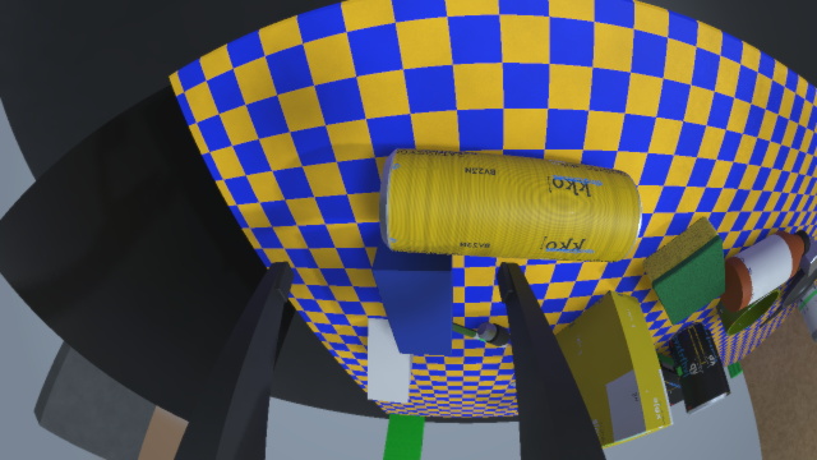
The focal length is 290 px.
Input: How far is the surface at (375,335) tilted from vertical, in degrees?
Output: 41
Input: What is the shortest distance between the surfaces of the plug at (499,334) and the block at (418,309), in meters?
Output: 0.029
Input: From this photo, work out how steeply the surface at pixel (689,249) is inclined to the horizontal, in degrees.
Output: 88
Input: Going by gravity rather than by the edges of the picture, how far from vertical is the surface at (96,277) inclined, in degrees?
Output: 0
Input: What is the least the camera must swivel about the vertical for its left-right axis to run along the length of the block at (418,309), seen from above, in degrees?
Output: 83
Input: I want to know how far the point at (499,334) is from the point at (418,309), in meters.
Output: 0.115
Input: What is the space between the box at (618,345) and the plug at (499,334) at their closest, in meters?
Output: 0.061
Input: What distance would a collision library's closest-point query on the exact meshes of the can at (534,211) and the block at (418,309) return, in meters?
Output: 0.008
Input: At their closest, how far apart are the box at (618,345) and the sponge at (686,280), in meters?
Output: 0.022
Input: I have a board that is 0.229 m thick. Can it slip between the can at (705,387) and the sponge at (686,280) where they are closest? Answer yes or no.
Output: no
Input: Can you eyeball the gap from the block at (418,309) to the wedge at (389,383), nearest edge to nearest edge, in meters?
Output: 0.014
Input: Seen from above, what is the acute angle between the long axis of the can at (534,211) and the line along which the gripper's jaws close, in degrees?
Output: 1
